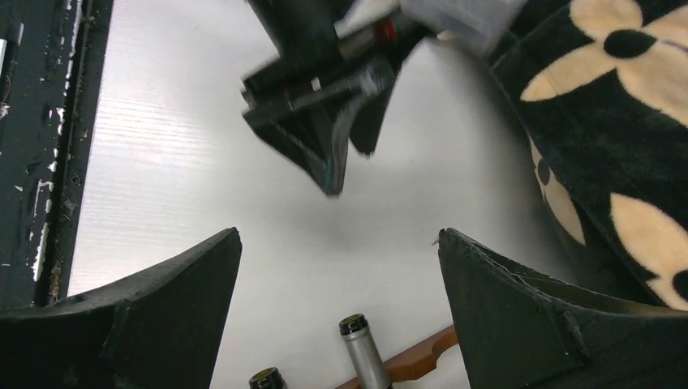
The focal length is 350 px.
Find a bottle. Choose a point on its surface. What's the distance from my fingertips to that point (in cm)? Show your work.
Where the fingertips would meet: at (338, 235), depth ≈ 15.0 cm
Bottle: at (354, 328), depth ≈ 32.8 cm
Forward = object depth - fingertip depth = 32.8 - 15.0 = 17.8 cm
Right of the fingertips ≈ 1.3 cm
Down from the fingertips ≈ 10.8 cm
Distance = sqrt(forward^2 + right^2 + down^2) = sqrt(17.8^2 + 1.3^2 + 10.8^2) = 20.9 cm
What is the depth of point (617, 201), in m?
0.283
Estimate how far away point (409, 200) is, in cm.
41.0
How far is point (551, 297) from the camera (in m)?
0.076
